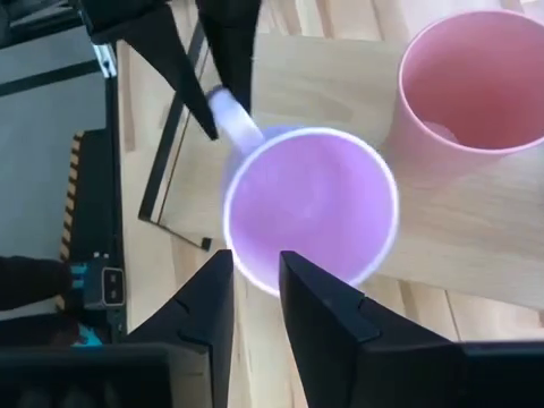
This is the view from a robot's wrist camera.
Need the left-right offset of the lilac-pink mug at pixel (309, 204) wrt the fingertips. (in cm) Just the number. Use signs: + is right.

+3.7

Need the left-right offset of the salmon-pink cup at pixel (487, 78) wrt the fingertips. (in cm) Just the number. Use signs: + is right.

+13.5

What is the depth value of the salmon-pink cup at pixel (487, 78)? (in cm) Just the number.

20.7

